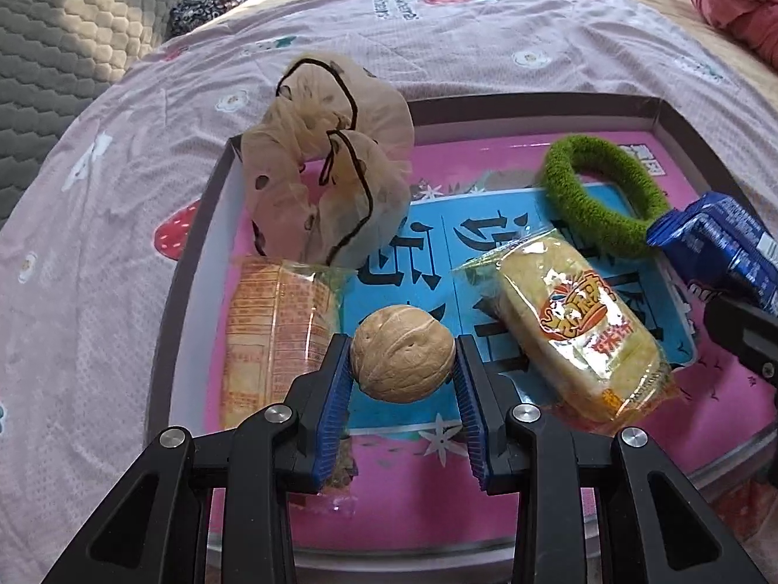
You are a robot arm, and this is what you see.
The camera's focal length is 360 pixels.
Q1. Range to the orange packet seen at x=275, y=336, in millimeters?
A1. About 122 mm from the camera.

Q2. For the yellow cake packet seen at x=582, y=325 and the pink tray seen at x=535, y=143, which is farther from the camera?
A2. That would be the pink tray.

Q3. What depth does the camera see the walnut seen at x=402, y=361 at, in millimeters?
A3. About 101 mm.

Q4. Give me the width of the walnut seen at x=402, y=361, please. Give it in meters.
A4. The walnut seen at x=402, y=361: about 0.033 m.

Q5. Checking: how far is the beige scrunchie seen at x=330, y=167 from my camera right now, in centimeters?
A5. Its depth is about 15.7 cm.

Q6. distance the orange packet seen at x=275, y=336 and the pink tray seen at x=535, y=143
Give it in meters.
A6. roughly 0.183 m

